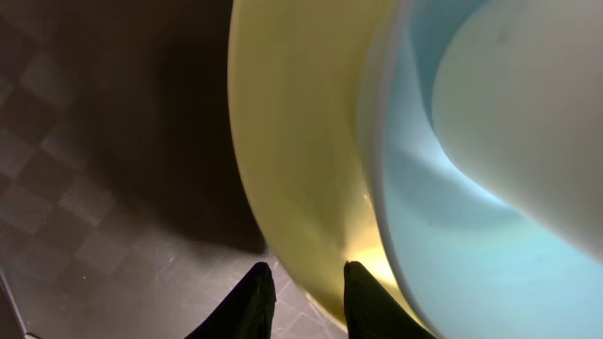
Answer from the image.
How much more forward travel do the fingers need to be level with the yellow plate near (300, 39)? Use a full sentence. -> Along the tool axis, the yellow plate near (300, 39) sits beyond the tool tip by 24 millimetres.
In the end effector's frame, what's the up/down move from the current aim to the yellow plate near (300, 39)? Use a full sentence. -> The TCP, moving up or down in the tool frame to center on the yellow plate near (300, 39), needs to go 67 millimetres up.
How far apart are the jaw tips and the light blue bowl near (497, 282)? Use a full sentence. -> Distance from the claw tips to the light blue bowl near (497, 282) is estimated at 70 millimetres.
